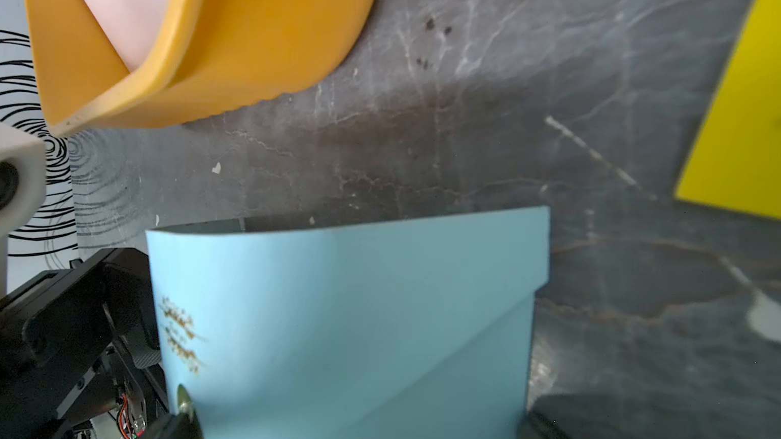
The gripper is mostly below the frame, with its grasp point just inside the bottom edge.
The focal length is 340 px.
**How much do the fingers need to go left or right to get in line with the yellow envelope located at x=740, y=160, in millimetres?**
Right by 71 millimetres

